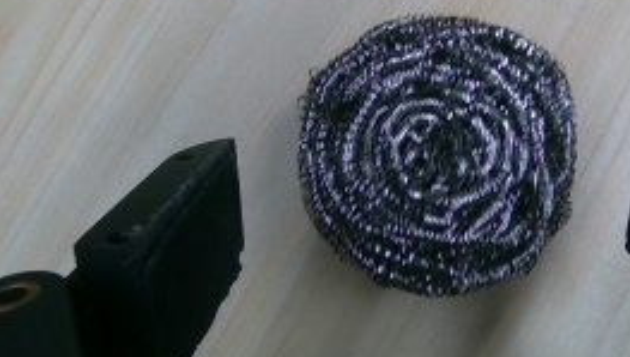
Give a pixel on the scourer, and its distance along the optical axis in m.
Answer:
(437,149), 0.094 m

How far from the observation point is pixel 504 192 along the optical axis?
92 mm

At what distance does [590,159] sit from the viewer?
0.417 ft

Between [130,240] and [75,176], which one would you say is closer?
[130,240]

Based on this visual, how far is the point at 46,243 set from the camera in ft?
0.483

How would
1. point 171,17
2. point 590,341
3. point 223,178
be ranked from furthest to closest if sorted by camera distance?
point 171,17
point 590,341
point 223,178

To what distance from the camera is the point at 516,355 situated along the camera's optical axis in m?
0.128

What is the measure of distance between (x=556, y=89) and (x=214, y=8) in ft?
0.309

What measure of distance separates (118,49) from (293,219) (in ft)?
0.219

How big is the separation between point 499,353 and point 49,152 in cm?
12.8

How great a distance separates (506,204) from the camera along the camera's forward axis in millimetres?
92

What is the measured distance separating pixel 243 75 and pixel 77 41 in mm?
47

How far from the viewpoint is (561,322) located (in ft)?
0.415

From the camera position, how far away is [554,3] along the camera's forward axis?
131mm

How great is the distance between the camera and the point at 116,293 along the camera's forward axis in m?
0.070

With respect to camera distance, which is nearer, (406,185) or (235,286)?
(406,185)

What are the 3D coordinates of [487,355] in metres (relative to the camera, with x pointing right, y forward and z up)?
(0.043, 0.129, -0.044)

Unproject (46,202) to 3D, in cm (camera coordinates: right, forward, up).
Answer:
(-6.9, 14.8, -0.6)
